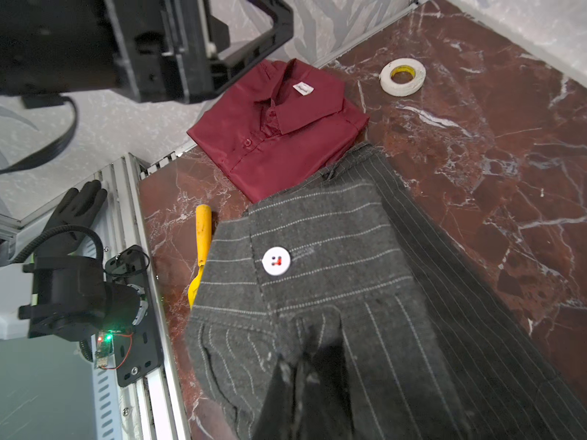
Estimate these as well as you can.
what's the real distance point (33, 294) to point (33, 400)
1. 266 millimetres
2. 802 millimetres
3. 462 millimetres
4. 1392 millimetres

1. 266 millimetres

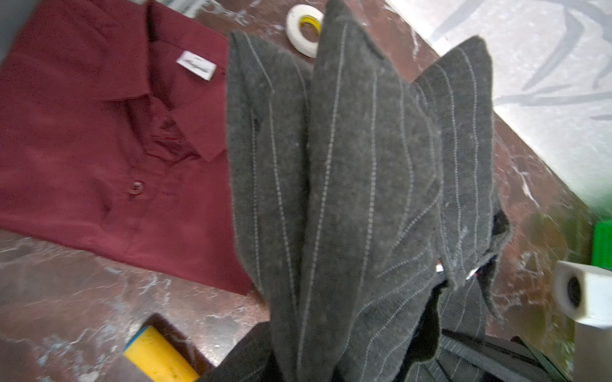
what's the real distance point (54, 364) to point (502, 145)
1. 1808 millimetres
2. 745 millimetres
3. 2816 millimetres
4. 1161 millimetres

2. 745 millimetres

